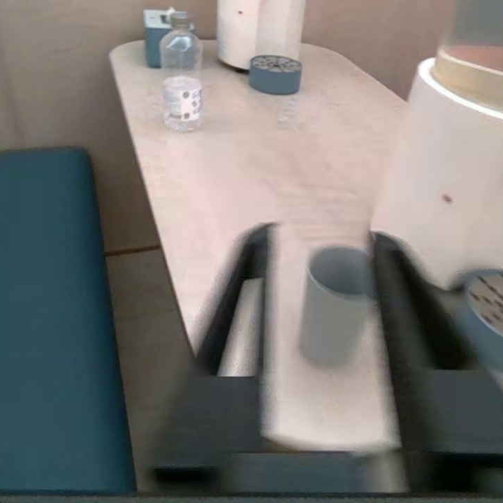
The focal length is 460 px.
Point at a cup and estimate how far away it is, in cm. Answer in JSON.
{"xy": [344, 301], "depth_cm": 39.4}
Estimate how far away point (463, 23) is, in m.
0.438
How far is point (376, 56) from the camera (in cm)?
157.0
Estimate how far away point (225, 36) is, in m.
1.103
